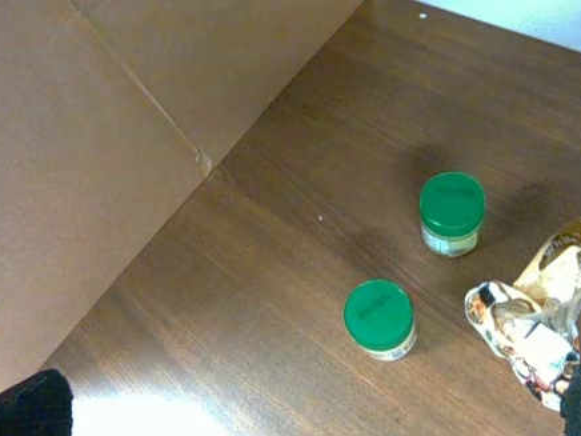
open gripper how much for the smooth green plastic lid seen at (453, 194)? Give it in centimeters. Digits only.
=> 6.4
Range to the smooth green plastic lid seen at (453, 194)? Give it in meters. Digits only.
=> 0.447
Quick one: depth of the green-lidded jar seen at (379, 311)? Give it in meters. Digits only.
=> 0.413
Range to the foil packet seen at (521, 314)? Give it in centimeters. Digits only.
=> 40.6
